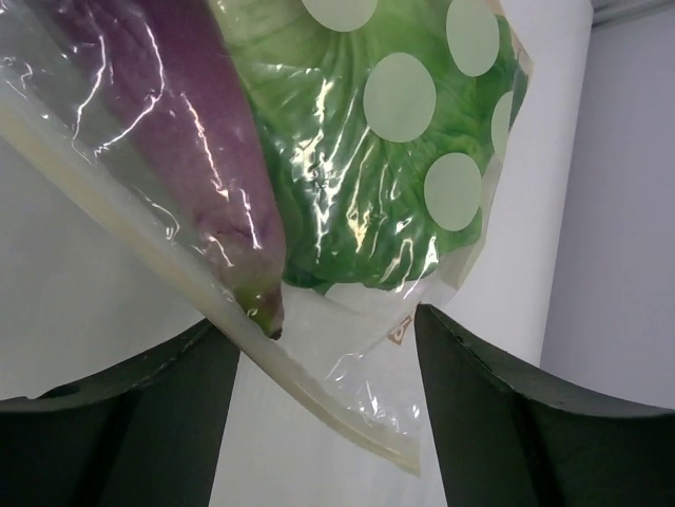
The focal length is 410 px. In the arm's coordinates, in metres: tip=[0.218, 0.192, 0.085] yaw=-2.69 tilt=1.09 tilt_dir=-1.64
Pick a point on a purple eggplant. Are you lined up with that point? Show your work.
Purple eggplant: pixel (155, 58)
Where the gripper would land if lowered straight down: (223, 298)
Gap right in the image ≈ -0.062 m
Gap up in the image ≈ 0.070 m
Image right, in the arm's axes = (cos(yaw), sin(yaw)) = (cos(-2.69), sin(-2.69)) = (-0.900, -0.436)
Image up, in the arm's axes = (-sin(yaw), cos(yaw)) = (0.436, -0.900)
Move = gap right × image right + gap up × image up = -0.062 × (-0.900, -0.436) + 0.070 × (0.436, -0.900) = (0.086, -0.036) m
New position = tip + move = (0.218, 0.192) + (0.086, -0.036) = (0.304, 0.156) m
Length of the move = √(0.086² + (-0.036)²) = 0.093 m
Lined up (within 0.02 m)? 0.093 ≥ 0.02, so no
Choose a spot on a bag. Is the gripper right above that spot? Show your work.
Bag: pixel (293, 155)
Where the gripper would land if lowered straight down: (223, 298)
Gap right in the image ≈ -0.021 m (measured parallel to the ground, though from here the point appears right of the landing spot)
Gap up in the image ≈ 0.051 m
Image right, in the arm's axes = (cos(yaw), sin(yaw)) = (cos(-2.69), sin(-2.69)) = (-0.900, -0.436)
Image up, in the arm's axes = (-sin(yaw), cos(yaw)) = (0.436, -0.900)
Move = gap right × image right + gap up × image up = -0.021 × (-0.900, -0.436) + 0.051 × (0.436, -0.900) = (0.041, -0.037) m
New position = tip + move = (0.218, 0.192) + (0.041, -0.037) = (0.259, 0.155) m
Length of the move = √(0.041² + (-0.037)²) = 0.055 m
Lined up (within 0.02 m)? 0.055 ≥ 0.02, so no
